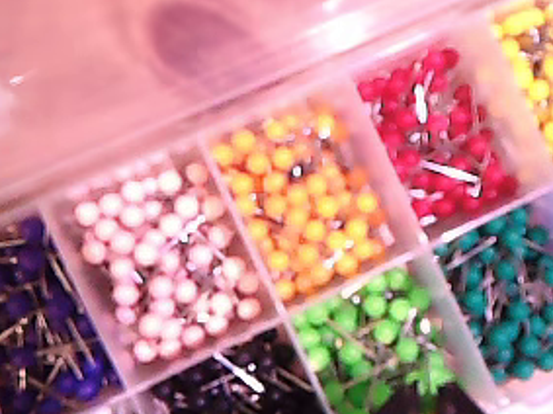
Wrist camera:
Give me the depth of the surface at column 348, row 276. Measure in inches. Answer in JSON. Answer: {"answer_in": 5.8}
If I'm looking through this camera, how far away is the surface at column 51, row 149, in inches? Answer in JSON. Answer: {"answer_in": 5.9}
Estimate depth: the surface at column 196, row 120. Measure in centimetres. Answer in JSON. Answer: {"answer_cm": 15.1}
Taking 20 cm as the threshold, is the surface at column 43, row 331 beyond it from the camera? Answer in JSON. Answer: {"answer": false}
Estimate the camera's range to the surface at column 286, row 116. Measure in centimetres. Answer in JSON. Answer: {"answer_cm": 14.7}
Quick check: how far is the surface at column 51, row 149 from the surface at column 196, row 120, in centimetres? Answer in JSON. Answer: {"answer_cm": 2.3}
